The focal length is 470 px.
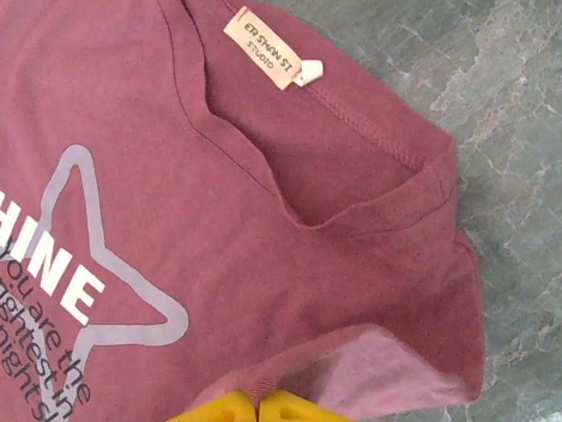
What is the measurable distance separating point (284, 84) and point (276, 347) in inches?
5.05

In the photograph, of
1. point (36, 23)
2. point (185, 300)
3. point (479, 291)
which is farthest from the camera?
point (36, 23)

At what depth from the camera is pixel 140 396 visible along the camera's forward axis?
0.878ft

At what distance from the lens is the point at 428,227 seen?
8.01 inches

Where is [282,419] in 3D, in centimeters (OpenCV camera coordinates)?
(0.0, 3.5, 7.7)

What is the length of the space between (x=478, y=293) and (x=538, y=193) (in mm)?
48

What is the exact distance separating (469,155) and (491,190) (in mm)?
18

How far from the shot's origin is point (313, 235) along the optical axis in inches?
8.84

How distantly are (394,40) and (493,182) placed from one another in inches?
3.06

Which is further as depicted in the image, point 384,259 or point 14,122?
point 14,122

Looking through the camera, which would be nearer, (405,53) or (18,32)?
(405,53)

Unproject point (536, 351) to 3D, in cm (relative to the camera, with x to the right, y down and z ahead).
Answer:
(10.9, 6.0, 20.1)

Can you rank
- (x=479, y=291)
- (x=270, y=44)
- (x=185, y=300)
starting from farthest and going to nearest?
1. (x=185, y=300)
2. (x=270, y=44)
3. (x=479, y=291)

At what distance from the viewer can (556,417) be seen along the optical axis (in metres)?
0.199

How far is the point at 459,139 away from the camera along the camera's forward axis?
211mm

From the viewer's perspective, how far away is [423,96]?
21.6 centimetres

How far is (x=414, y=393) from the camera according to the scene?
0.180 m

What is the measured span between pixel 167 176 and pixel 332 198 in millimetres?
95

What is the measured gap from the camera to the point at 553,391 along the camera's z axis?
0.654ft

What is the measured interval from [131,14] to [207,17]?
5.3cm

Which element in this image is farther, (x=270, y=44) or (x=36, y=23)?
(x=36, y=23)

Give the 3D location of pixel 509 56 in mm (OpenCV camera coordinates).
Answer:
(96, -64, 203)

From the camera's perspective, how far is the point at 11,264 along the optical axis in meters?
0.307
